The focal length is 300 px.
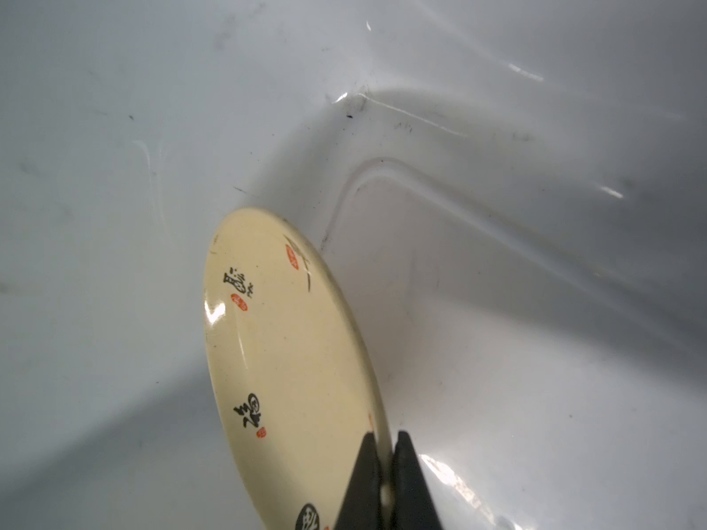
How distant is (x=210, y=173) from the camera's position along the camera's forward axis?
0.452 ft

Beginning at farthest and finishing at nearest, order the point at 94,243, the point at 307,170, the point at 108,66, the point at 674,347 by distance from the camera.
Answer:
the point at 307,170 > the point at 94,243 > the point at 108,66 > the point at 674,347

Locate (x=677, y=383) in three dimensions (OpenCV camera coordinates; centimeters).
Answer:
(10.0, 3.4, 8.1)

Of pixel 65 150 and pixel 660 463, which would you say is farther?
pixel 65 150

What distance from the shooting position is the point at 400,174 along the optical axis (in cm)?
14.5

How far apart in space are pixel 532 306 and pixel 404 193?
73 mm

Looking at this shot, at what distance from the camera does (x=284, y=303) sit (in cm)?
13.8

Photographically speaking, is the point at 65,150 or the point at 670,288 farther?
the point at 65,150

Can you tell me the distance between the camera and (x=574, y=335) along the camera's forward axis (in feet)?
0.324

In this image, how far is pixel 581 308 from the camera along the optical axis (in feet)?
0.320

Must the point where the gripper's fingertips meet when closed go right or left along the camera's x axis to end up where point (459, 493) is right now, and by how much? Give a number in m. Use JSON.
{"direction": "right", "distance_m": 0.039}

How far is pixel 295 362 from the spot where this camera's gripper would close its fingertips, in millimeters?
63

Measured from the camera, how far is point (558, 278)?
0.102 meters

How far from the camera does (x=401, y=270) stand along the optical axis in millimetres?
146

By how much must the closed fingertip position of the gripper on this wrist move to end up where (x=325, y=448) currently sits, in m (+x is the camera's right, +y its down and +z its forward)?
(-0.020, 0.022, 0.039)

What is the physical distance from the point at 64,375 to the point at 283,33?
0.552 feet

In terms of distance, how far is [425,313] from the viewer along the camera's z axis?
137mm

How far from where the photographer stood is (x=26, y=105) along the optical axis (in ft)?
0.323

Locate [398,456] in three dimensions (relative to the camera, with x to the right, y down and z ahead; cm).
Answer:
(1.2, 4.8, 7.8)

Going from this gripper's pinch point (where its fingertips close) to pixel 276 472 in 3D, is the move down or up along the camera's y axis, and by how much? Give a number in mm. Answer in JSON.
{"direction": "down", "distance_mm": 48}

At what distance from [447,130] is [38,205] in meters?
0.150

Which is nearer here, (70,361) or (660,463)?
(660,463)

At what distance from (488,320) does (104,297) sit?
6.45 inches

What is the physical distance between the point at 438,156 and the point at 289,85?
7.1 centimetres

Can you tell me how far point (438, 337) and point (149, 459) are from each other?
195mm

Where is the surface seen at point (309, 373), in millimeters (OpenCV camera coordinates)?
(-19, 46, 136)

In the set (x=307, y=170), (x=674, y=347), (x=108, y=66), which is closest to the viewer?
(x=674, y=347)
